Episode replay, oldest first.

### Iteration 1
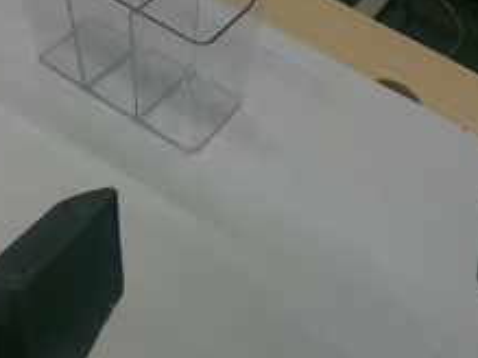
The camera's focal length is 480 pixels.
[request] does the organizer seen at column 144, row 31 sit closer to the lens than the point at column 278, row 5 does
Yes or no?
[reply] Yes.

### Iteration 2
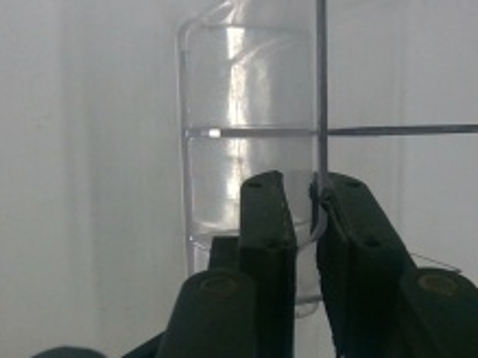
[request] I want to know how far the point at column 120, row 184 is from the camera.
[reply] 17.7 centimeters.
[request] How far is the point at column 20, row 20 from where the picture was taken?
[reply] 16.0 centimeters.
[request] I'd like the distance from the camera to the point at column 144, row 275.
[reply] 18.3 centimeters.
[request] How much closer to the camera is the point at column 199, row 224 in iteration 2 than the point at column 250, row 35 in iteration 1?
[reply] 7.6 centimeters.

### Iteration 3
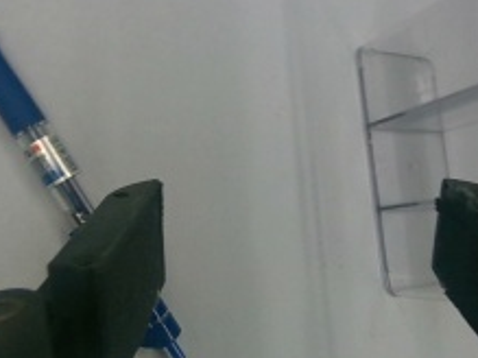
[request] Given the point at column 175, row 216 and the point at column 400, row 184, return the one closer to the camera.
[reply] The point at column 175, row 216.
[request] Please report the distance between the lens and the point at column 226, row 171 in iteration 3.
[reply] 19.6 centimeters.
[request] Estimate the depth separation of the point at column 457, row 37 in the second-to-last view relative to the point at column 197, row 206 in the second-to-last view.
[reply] 4.2 centimeters.

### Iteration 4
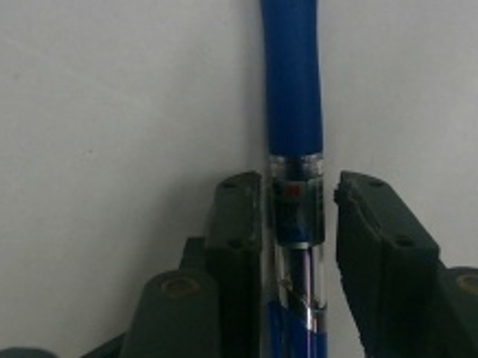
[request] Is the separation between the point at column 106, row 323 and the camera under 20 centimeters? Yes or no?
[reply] Yes.
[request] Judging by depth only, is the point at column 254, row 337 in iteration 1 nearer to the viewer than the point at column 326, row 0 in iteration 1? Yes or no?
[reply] Yes.
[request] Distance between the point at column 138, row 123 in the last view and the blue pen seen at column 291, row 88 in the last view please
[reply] 3.3 centimeters.
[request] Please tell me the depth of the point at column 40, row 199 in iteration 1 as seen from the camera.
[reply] 25.9 centimeters.
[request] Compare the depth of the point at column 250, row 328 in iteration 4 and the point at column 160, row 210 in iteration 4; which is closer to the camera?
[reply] The point at column 250, row 328 in iteration 4.
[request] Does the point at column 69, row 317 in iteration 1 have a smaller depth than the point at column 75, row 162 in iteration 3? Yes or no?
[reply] Yes.
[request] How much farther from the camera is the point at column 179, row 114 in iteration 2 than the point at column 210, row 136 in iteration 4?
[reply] 7.8 centimeters.
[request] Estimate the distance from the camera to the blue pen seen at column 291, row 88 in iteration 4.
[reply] 9.3 centimeters.
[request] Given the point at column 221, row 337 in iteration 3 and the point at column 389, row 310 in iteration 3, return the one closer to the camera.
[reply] The point at column 221, row 337 in iteration 3.
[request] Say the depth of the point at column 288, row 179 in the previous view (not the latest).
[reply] 21.0 centimeters.
